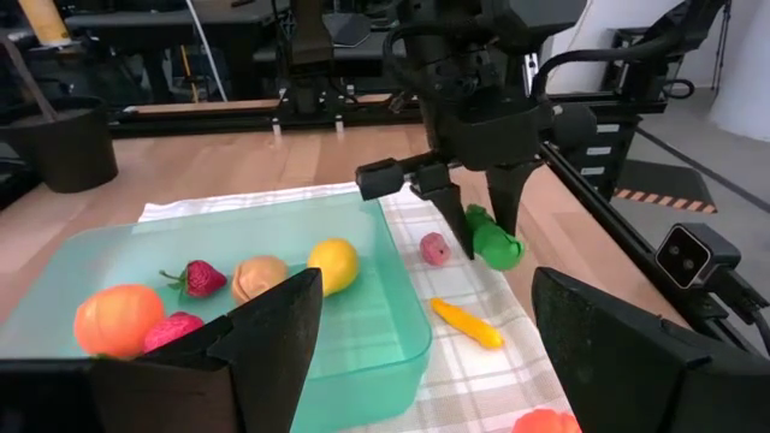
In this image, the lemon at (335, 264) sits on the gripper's left.
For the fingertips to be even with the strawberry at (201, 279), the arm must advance 19.7 cm.
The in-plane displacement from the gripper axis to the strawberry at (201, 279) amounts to 17.0 cm to the left and 10.5 cm down.
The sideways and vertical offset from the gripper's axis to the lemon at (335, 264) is 5.6 cm to the left and 9.0 cm down.
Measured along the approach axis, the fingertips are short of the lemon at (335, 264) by 19.8 cm.
